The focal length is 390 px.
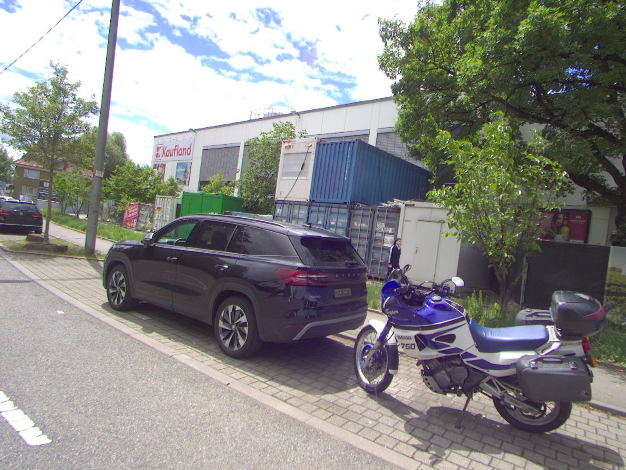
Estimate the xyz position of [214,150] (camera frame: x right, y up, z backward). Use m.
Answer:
(-10.38, 8.66, -42.07)

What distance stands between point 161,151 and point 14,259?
143 ft

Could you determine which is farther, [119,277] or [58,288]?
[58,288]

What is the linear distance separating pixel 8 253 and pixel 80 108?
17.9 ft

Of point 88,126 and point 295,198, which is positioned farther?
point 295,198

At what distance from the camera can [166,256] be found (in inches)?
221

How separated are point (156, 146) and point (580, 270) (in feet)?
173

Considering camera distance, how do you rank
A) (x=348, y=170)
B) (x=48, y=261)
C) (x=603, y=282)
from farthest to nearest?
(x=348, y=170) → (x=48, y=261) → (x=603, y=282)

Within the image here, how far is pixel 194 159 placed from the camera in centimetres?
4496

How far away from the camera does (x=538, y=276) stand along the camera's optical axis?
10.0 m

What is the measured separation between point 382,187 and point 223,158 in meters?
27.1

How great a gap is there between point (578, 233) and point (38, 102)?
79.1ft

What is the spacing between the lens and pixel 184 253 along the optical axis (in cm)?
542

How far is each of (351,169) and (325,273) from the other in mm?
11875

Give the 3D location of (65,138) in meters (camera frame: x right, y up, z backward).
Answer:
(-8.65, 3.25, -14.30)

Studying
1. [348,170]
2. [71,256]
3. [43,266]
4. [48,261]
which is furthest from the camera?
[348,170]

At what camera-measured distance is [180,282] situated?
532cm

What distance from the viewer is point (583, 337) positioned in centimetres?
285

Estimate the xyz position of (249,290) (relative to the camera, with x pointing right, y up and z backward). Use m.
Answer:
(-0.73, -0.63, -4.58)

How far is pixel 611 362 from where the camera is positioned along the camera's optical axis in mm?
5549

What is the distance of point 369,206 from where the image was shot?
14967 millimetres

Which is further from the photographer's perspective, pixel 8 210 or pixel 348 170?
pixel 8 210

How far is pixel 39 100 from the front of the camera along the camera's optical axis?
493 inches
